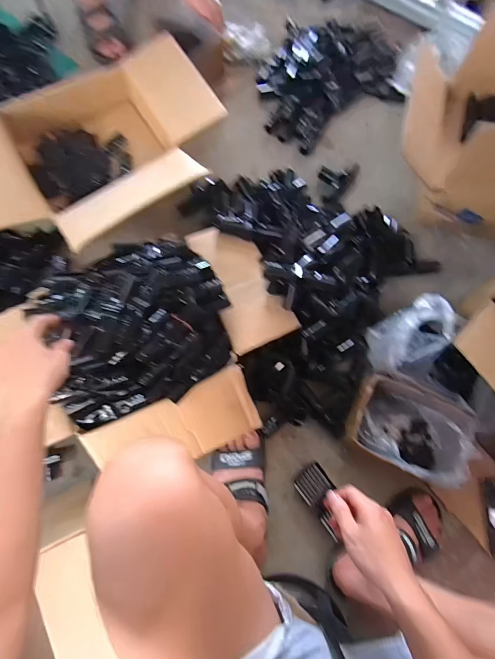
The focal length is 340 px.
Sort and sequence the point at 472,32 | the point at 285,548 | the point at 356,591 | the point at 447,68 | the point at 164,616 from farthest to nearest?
the point at 447,68 → the point at 472,32 → the point at 285,548 → the point at 356,591 → the point at 164,616

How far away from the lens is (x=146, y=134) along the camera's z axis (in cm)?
88.7

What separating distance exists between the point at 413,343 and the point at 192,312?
42.9 cm

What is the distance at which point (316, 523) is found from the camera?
0.68 metres

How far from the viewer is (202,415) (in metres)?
0.63

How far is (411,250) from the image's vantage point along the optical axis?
0.81m

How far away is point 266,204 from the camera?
750 millimetres

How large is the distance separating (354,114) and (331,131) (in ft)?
0.27

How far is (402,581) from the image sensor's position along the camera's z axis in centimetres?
39.5

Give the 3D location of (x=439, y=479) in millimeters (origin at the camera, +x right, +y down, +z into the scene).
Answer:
(347, 271, 613)

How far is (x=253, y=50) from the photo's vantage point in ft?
3.29

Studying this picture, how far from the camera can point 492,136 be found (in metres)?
0.79

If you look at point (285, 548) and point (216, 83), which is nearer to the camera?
point (285, 548)

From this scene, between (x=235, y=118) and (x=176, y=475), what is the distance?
0.96 m

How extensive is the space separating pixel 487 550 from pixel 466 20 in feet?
4.06

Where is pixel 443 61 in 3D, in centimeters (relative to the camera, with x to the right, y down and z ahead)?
(55.1, -75.3, 95.1)

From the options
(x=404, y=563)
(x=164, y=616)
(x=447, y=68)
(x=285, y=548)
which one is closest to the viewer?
(x=164, y=616)

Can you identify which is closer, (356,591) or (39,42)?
(356,591)

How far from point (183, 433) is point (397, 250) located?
25.22 inches

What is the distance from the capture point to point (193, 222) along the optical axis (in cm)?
86.7

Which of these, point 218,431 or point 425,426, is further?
point 425,426

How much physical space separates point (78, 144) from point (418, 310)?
867 mm

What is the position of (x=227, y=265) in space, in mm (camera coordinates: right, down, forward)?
(-37, -119, 637)
